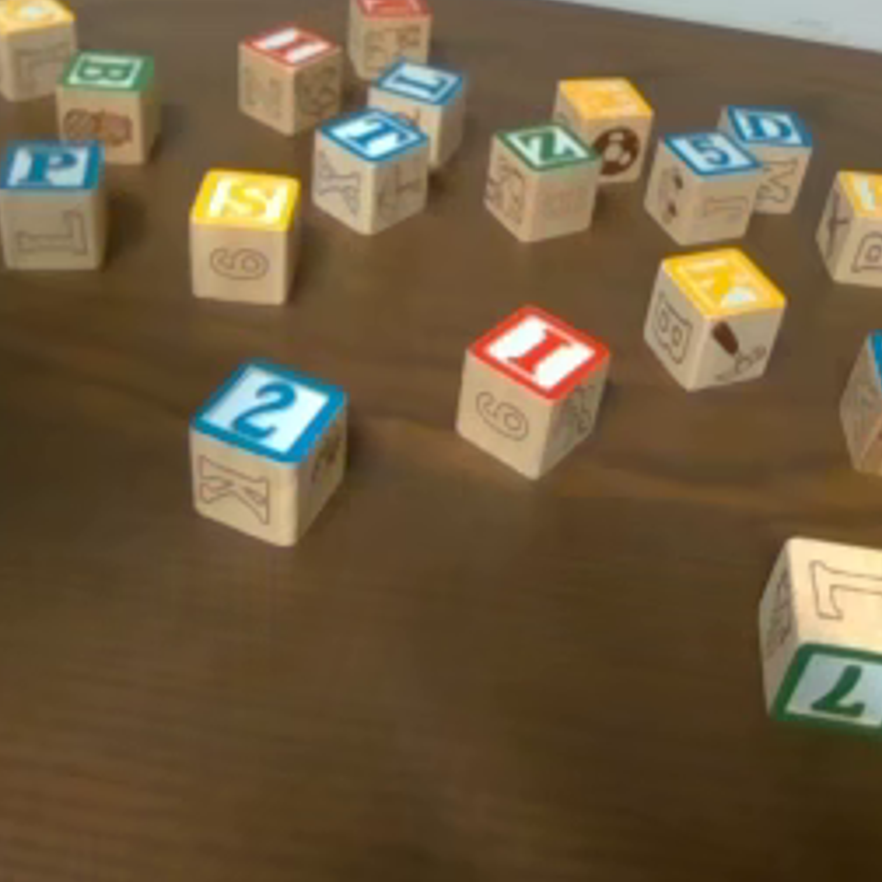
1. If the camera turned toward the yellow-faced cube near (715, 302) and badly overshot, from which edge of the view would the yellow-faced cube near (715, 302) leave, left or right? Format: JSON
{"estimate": "left"}
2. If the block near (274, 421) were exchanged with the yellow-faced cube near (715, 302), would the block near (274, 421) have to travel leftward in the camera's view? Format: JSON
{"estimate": "no"}
